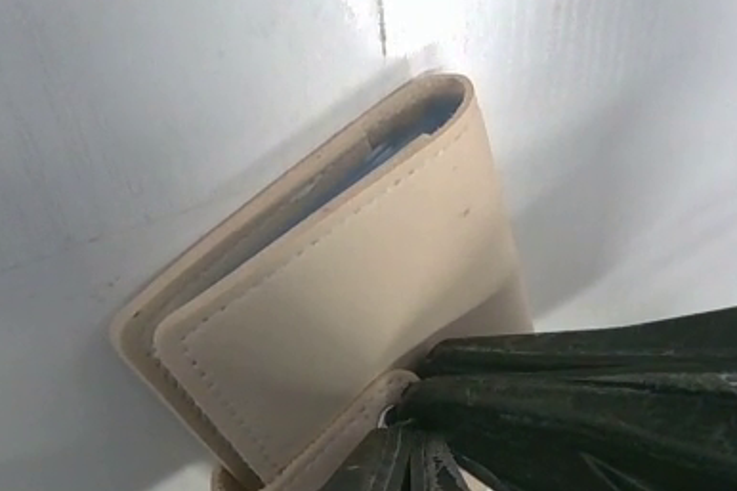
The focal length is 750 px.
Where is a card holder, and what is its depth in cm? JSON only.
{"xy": [291, 325], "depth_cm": 12.9}
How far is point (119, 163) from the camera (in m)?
0.11
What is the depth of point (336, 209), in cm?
12.3
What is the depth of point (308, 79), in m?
0.13
